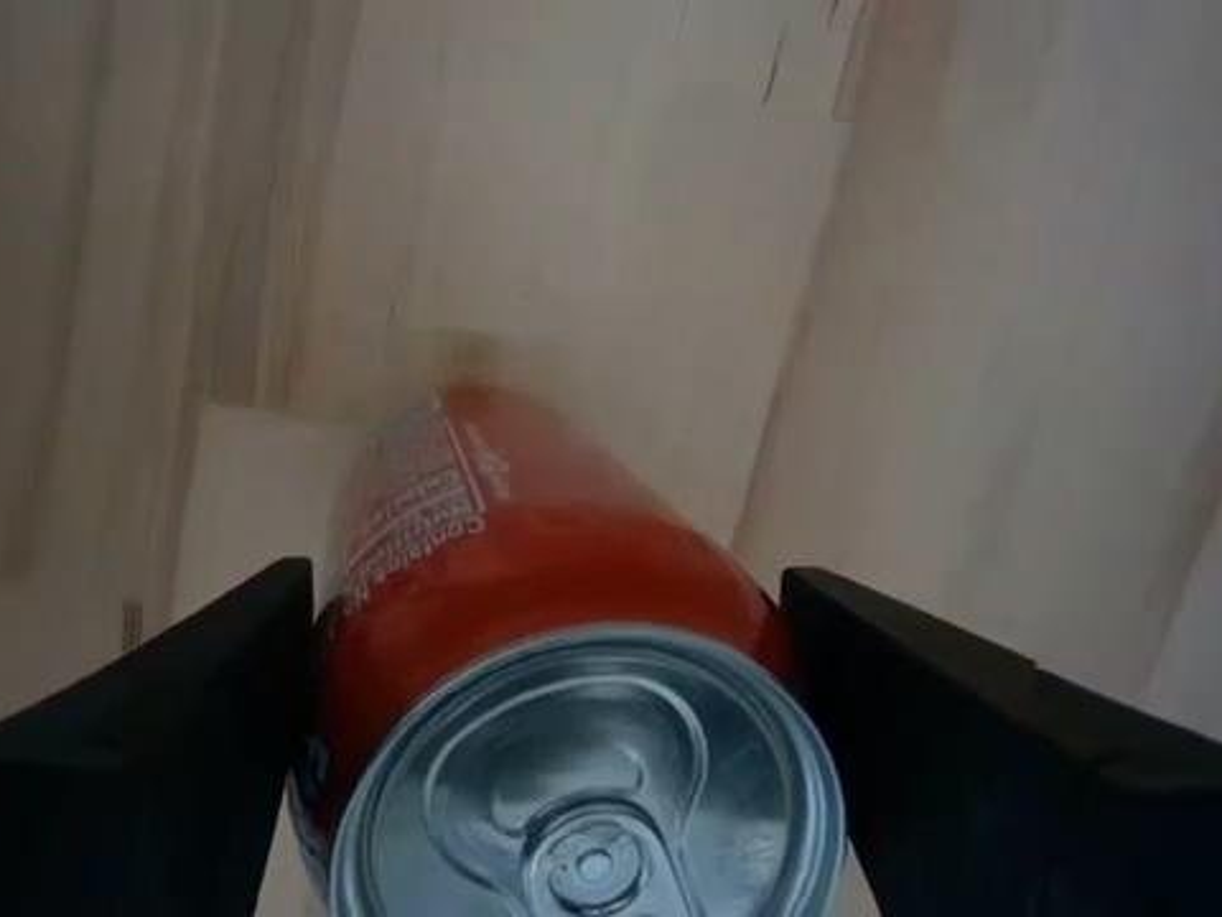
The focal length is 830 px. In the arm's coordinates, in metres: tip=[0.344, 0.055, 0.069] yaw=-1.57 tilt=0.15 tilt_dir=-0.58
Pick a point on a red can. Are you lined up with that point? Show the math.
Red can: pixel (540, 666)
Where the gripper would land: (570, 609)
Gap right in the image ≈ -0.008 m
Gap up in the image ≈ 0.005 m (measured in the arm's xy plane; from this camera angle, the point appears below the landing spot)
Image right, in the arm's axes = (cos(yaw), sin(yaw)) = (cos(-1.57), sin(-1.57)) = (0.001, -1.000)
Image up, in the arm's axes = (-sin(yaw), cos(yaw)) = (1.000, 0.001)
Move = gap right · image right + gap up · image up = -0.008 · (0.001, -1.000) + 0.005 · (1.000, 0.001) = (0.005, 0.008) m
Target = tip + move = (0.344, 0.055) + (0.005, 0.008) = (0.349, 0.063) m
Distance to move = √(0.005² + 0.008²) = 0.009 m
Lined up (within 0.02 m)? 0.009 < 0.02, so yes
